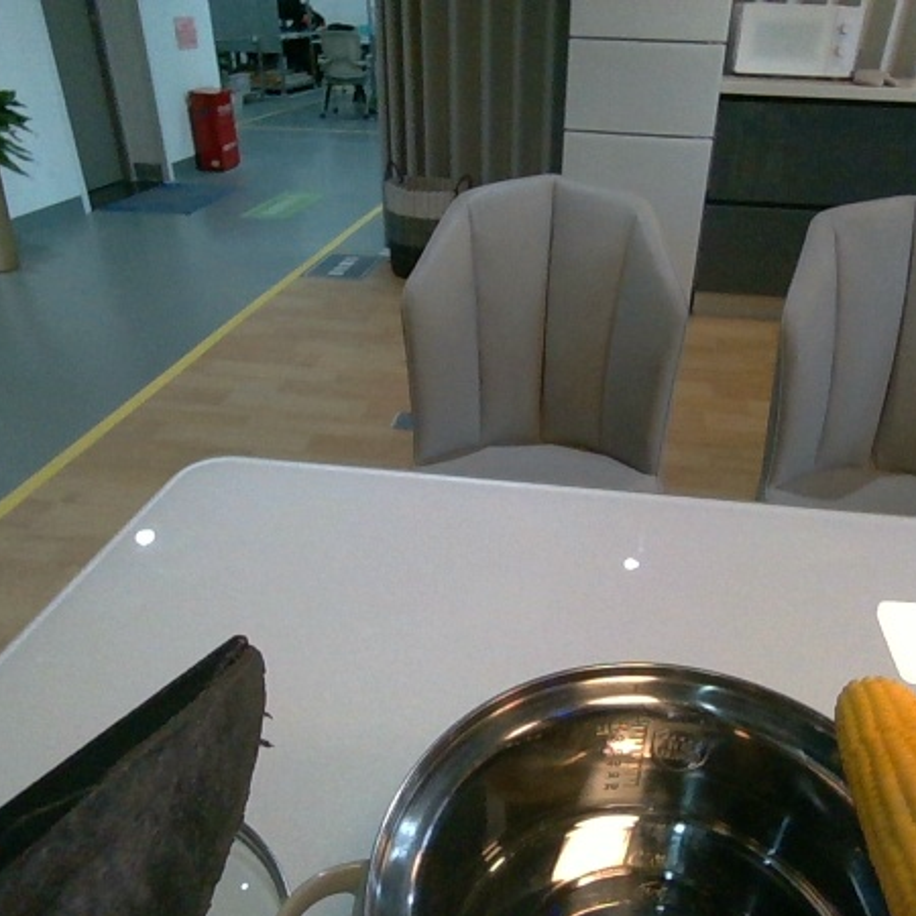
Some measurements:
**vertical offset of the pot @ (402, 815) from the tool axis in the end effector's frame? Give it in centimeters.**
Down by 21.1 cm.

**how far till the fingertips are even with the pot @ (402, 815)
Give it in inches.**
5.8 in.

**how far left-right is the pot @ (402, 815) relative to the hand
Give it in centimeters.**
Left by 5.7 cm.

